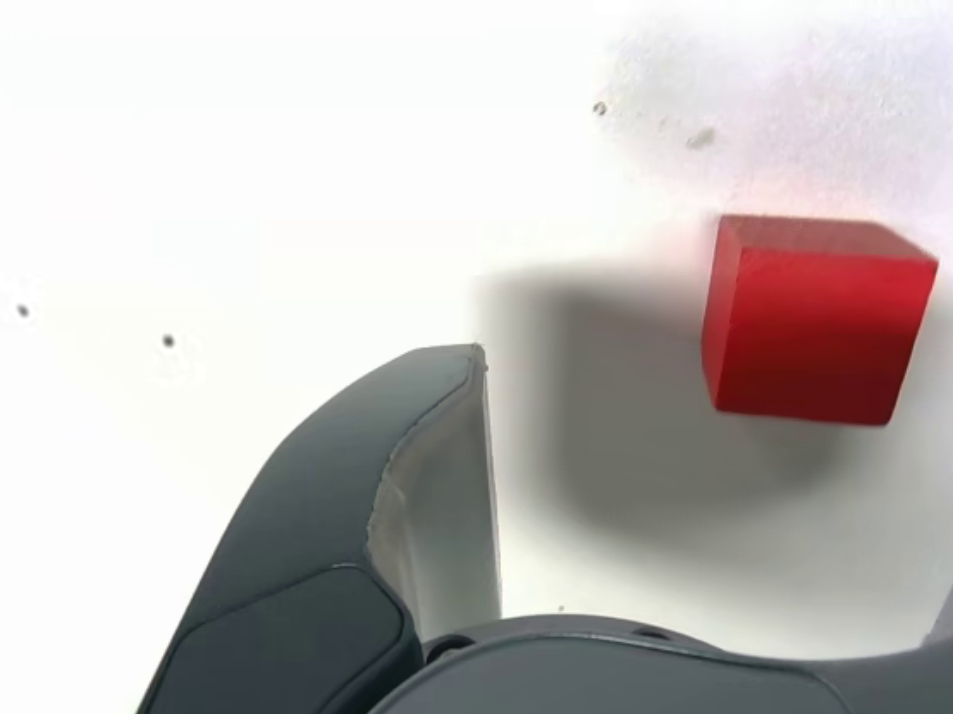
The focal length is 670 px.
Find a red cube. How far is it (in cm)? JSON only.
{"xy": [817, 317], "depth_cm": 14.7}
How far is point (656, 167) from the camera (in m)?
0.178
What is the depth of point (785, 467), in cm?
20.8
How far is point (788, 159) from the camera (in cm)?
17.1
